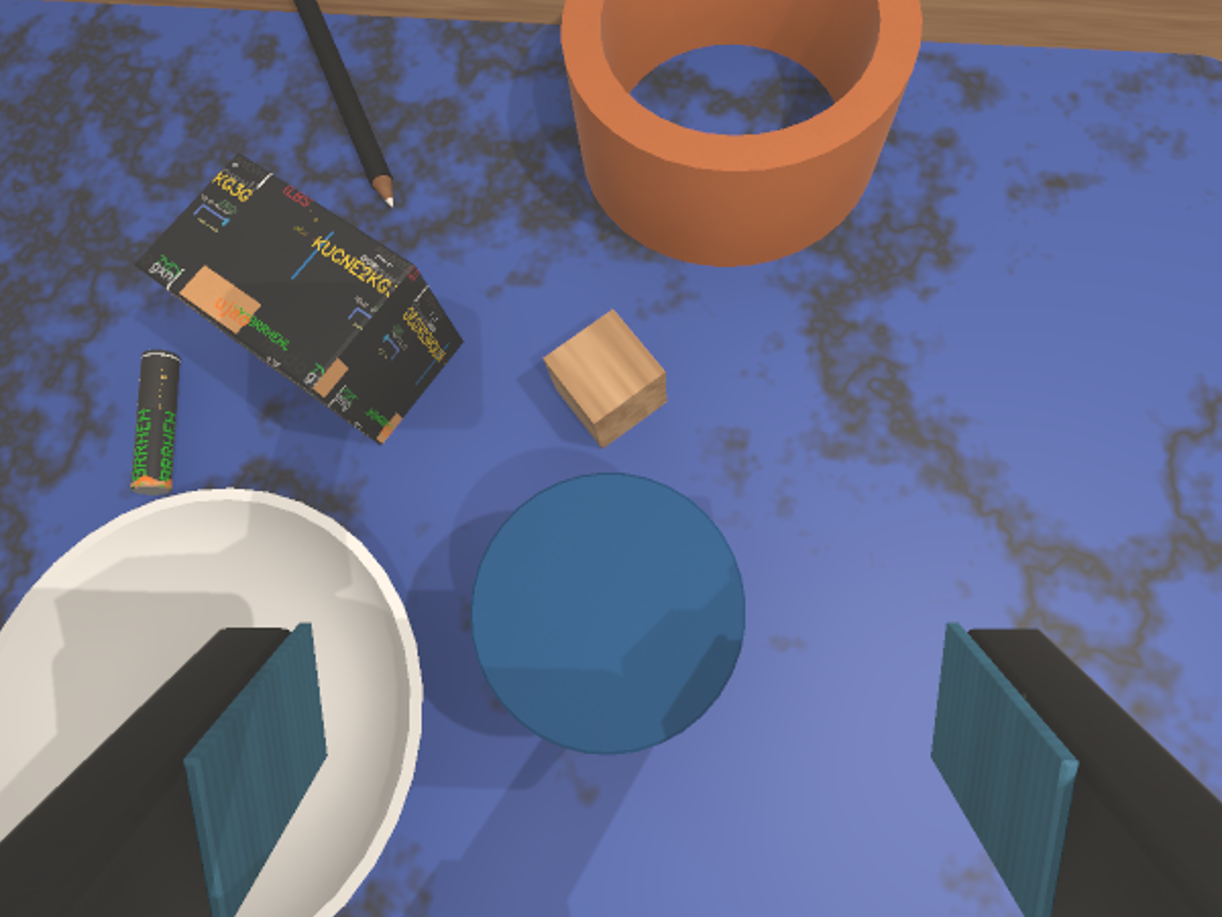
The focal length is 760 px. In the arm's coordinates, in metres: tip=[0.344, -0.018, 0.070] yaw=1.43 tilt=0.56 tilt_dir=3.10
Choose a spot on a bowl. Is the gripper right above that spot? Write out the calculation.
Bowl: at (153, 624)
Spot straight below the gripper: (643, 684)
Offset right in the picture ≈ -0.140 m
Offset up in the picture ≈ 0.016 m
Picture right, in the arm's axes = (cos(yaw), sin(yaw)) = (cos(1.43), sin(1.43)) = (0.140, 0.990)
Picture up, in the arm's axes = (-sin(yaw), cos(yaw)) = (-0.990, 0.140)
Move = offset right * picture right + offset up * picture up = -0.140 * (0.140, 0.990) + 0.016 * (-0.990, 0.140) = (-0.035, -0.136) m
Goal = tip + move = (0.344, -0.018) + (-0.035, -0.136) = (0.309, -0.154) m
Length of the move = sqrt((-0.035)^2 + (-0.136)^2) = 0.140 m
Lined up (within 0.02 m)? 0.140 >= 0.02, so no
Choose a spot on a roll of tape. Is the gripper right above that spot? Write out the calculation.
Roll of tape: at (738, 176)
Spot straight below the gripper: (643, 684)
Offset right in the picture ≈ 0.025 m
Offset up in the picture ≈ 0.125 m
Picture right, in the arm's axes = (cos(yaw), sin(yaw)) = (cos(1.43), sin(1.43)) = (0.140, 0.990)
Picture up, in the arm's axes = (-sin(yaw), cos(yaw)) = (-0.990, 0.140)
Move = offset right * picture right + offset up * picture up = 0.025 * (0.140, 0.990) + 0.125 * (-0.990, 0.140) = (-0.120, 0.042) m
Goal = tip + move = (0.344, -0.018) + (-0.120, 0.042) = (0.224, 0.024) m
Length of the move = sqrt((-0.120)^2 + 0.042^2) = 0.127 m
Lined up (within 0.02 m)? 0.127 >= 0.02, so no
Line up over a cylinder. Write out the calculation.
Cylinder: at (607, 614)
Spot straight below the gripper: (643, 684)
Offset right in the picture ≈ -0.007 m
Offset up in the picture ≈ 0.013 m
Picture right, in the arm's axes = (cos(yaw), sin(yaw)) = (cos(1.43), sin(1.43)) = (0.140, 0.990)
Picture up, in the arm's axes = (-sin(yaw), cos(yaw)) = (-0.990, 0.140)
Move = offset right * picture right + offset up * picture up = -0.007 * (0.140, 0.990) + 0.013 * (-0.990, 0.140) = (-0.014, -0.005) m
Goal = tip + move = (0.344, -0.018) + (-0.014, -0.005) = (0.330, -0.023) m
Length of the move = sqrt((-0.014)^2 + (-0.005)^2) = 0.015 m
Lined up before moving (within 0.02 m)? 0.015 < 0.02, so yes
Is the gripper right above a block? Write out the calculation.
Block: at (607, 378)
Spot straight below the gripper: (643, 684)
Offset right in the picture ≈ -0.010 m
Offset up in the picture ≈ 0.078 m
Picture right, in the arm's axes = (cos(yaw), sin(yaw)) = (cos(1.43), sin(1.43)) = (0.140, 0.990)
Picture up, in the arm's axes = (-sin(yaw), cos(yaw)) = (-0.990, 0.140)
Move = offset right * picture right + offset up * picture up = -0.010 * (0.140, 0.990) + 0.078 * (-0.990, 0.140) = (-0.079, 0.001) m
Goal = tip + move = (0.344, -0.018) + (-0.079, 0.001) = (0.265, -0.017) m
Length of the move = sqrt((-0.079)^2 + 0.001^2) = 0.079 m
Lined up (within 0.02 m)? 0.079 >= 0.02, so no
